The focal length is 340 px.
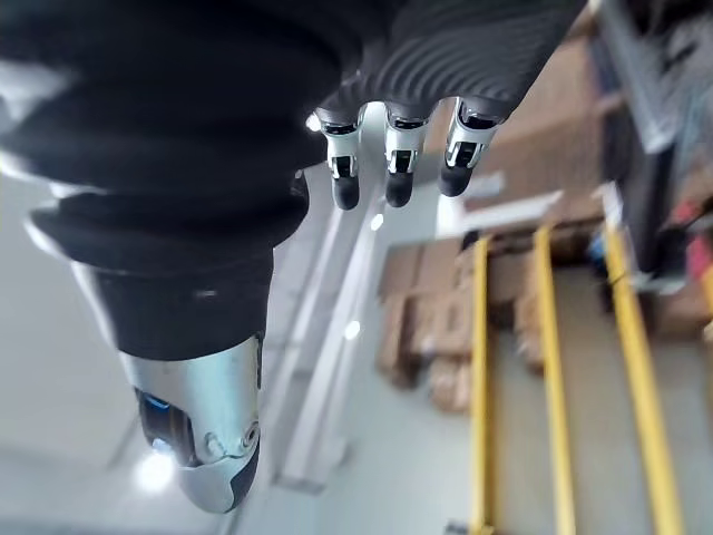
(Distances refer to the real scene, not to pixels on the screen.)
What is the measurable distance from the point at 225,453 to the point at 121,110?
0.381 feet

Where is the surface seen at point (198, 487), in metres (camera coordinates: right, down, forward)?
(-0.071, 0.097, 0.160)

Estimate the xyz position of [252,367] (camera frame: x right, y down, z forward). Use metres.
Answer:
(-0.028, 0.025, 0.100)

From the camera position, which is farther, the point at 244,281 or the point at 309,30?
the point at 244,281

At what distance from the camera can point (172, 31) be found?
0.040 m

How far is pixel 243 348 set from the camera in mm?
89

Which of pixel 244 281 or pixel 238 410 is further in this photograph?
pixel 238 410

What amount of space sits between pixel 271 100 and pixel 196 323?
50 mm

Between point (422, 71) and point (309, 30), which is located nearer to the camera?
point (309, 30)

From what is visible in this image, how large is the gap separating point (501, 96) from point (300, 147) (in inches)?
2.64

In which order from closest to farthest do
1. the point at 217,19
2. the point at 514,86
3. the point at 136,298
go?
the point at 217,19, the point at 136,298, the point at 514,86

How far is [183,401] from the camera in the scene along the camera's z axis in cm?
9.3

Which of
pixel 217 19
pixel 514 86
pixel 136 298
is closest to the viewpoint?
pixel 217 19

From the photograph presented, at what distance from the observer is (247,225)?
0.210ft

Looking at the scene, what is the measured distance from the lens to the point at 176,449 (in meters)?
0.145

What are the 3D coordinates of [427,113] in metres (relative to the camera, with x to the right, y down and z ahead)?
(0.030, -0.064, 0.128)

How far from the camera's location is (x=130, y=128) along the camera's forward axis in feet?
0.147

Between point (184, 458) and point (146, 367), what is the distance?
0.287ft

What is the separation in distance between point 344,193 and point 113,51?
6.93 inches

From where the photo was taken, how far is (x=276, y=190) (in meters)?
0.063

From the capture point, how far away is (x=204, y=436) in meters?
0.102

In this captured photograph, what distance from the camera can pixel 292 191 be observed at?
6.7 centimetres
